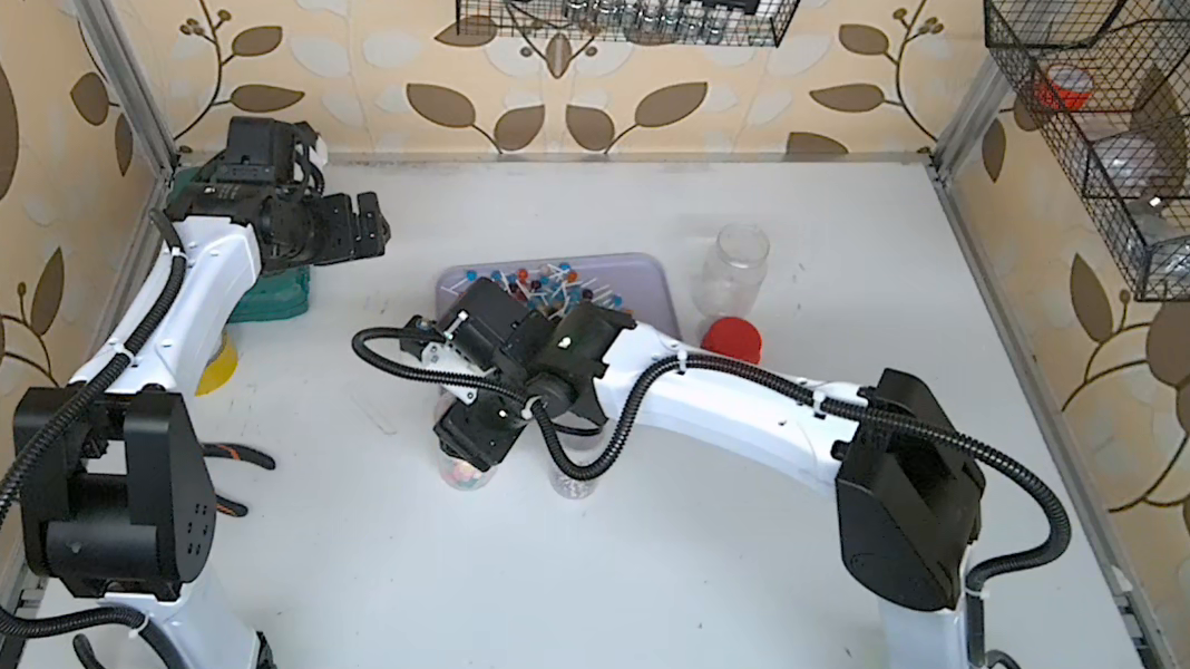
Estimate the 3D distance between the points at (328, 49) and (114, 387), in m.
0.723
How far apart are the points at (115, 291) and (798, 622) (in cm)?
94.6
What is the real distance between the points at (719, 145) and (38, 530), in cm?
102.1
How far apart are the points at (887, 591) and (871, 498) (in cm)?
9.2
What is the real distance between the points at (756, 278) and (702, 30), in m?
0.304
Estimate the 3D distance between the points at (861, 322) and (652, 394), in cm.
59.6
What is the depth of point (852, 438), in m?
0.493
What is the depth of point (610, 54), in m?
1.132
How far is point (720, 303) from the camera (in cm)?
106.8
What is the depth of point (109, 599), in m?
0.519
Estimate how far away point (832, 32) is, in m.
1.092
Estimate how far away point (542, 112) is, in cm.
120.2
